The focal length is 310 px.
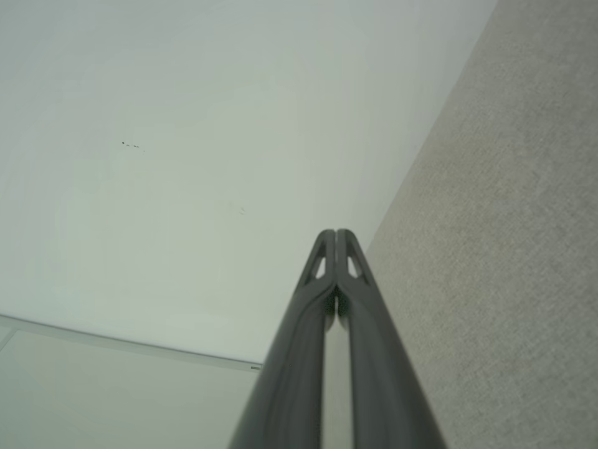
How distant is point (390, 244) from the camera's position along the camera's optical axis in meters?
0.404

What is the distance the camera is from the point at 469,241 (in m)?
0.230

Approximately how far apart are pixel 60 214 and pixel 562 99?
972mm

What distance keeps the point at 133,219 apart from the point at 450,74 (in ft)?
2.512

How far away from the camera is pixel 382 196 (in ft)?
2.212

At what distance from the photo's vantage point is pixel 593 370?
124mm

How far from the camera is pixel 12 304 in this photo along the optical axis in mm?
972

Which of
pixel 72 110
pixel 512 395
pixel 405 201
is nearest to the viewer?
pixel 512 395

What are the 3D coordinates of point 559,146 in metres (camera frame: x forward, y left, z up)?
(0.168, -0.160, 0.048)

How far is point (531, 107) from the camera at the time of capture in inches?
7.81

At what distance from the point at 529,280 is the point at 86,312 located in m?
1.171

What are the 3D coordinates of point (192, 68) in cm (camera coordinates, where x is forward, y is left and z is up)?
(57.2, 19.3, 28.3)

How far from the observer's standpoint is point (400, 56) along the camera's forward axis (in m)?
0.517

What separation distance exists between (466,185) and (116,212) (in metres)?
0.782

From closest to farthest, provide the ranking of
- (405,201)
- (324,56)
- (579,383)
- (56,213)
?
(579,383), (405,201), (324,56), (56,213)

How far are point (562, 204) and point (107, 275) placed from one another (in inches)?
40.04

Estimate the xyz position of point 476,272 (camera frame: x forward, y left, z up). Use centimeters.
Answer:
(21.4, -13.1, -3.5)

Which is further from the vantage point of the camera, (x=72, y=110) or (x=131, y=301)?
(x=131, y=301)

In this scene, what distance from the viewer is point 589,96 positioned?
0.155 m

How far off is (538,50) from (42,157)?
892 millimetres

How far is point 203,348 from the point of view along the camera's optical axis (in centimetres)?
106.0

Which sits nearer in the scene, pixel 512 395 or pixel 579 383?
pixel 579 383

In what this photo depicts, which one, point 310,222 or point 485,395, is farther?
point 310,222
